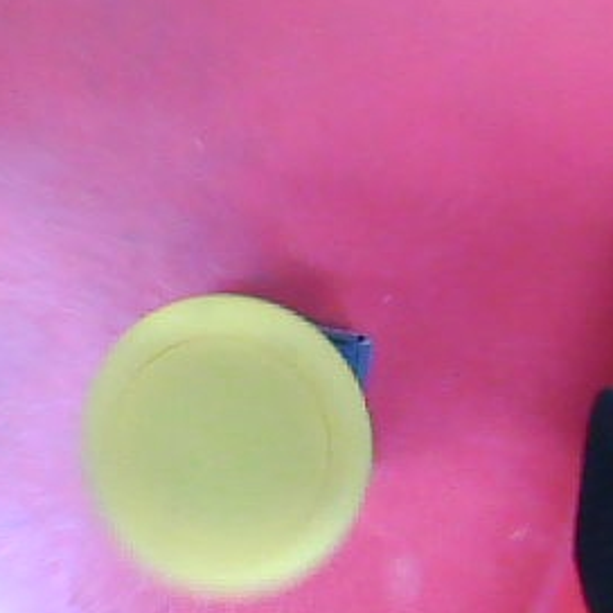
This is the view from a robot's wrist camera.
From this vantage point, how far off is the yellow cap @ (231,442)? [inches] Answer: 5.9 in.
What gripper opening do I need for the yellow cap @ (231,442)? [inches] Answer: 1.6 in.
